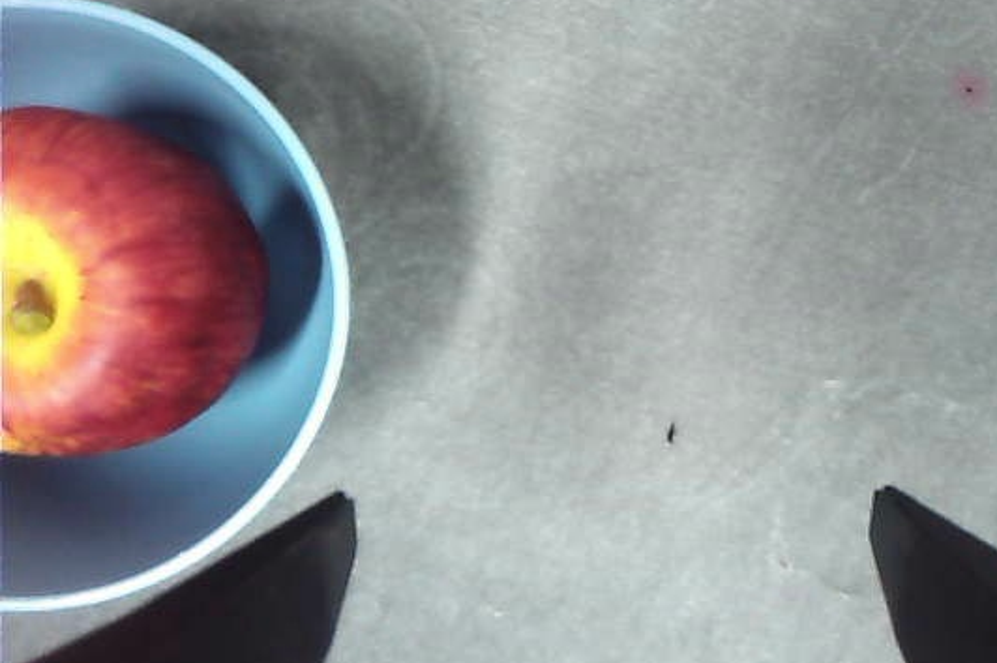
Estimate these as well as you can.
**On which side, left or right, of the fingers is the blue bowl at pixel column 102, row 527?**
left

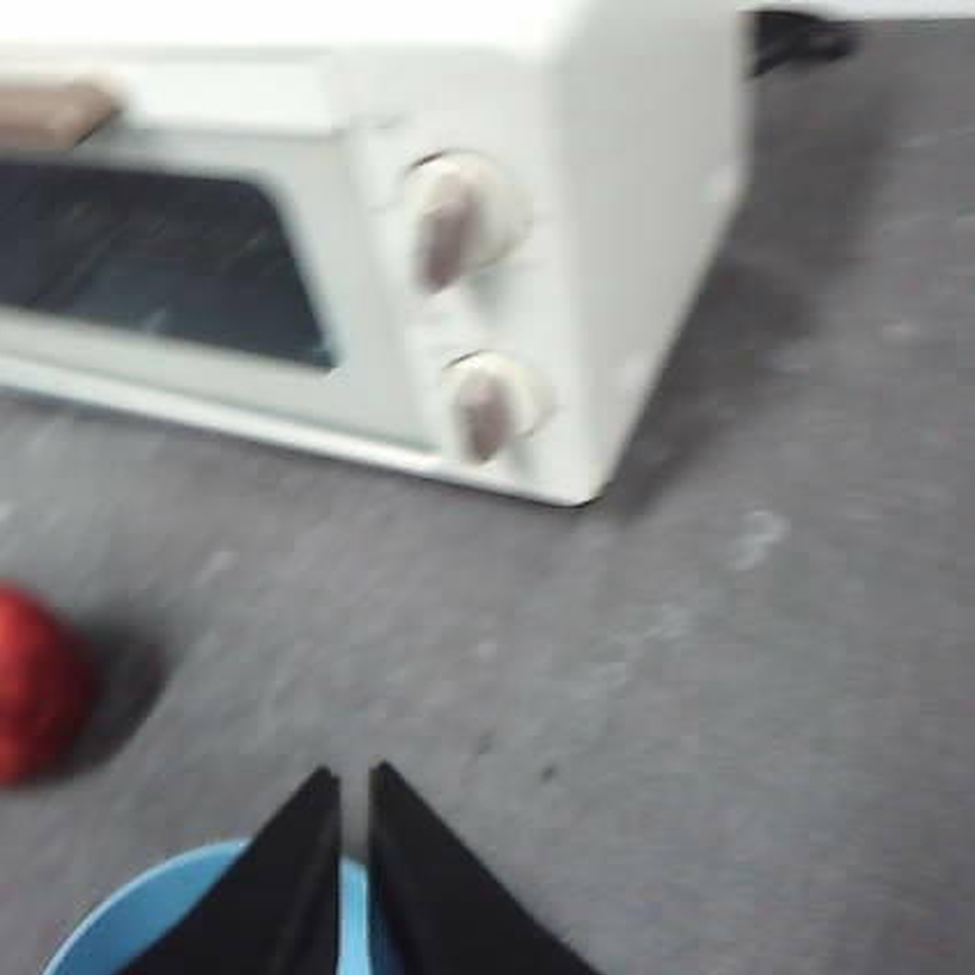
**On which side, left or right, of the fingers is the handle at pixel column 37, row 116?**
left

